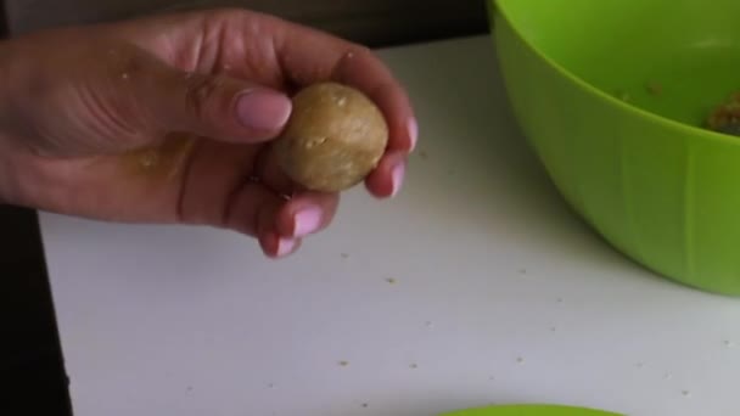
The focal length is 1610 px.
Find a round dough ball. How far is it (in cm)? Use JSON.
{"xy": [331, 138], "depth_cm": 44.9}
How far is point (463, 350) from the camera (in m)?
0.48
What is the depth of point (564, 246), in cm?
52.1
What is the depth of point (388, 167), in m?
0.47
